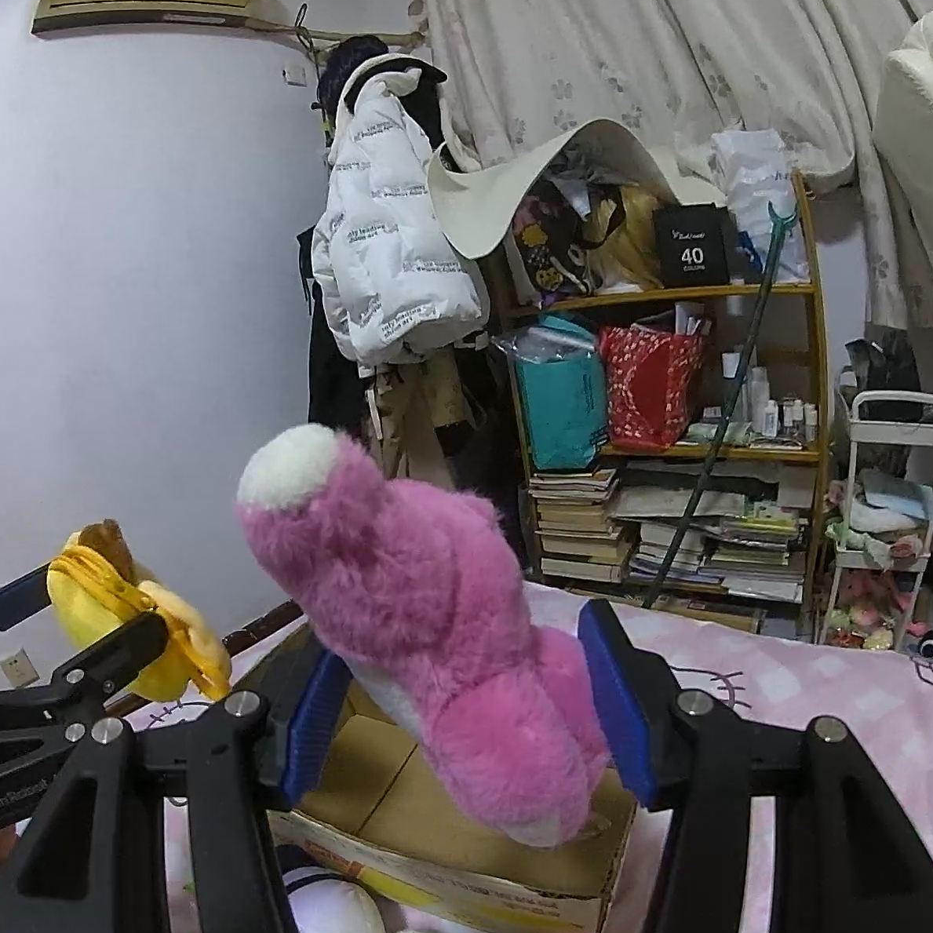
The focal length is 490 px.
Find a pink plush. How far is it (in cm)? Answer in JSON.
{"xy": [402, 574], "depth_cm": 8.6}
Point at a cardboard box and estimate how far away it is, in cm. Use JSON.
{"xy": [377, 818], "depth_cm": 26.9}
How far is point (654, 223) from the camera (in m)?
0.811
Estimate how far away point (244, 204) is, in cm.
107.6
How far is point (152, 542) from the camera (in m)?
1.009
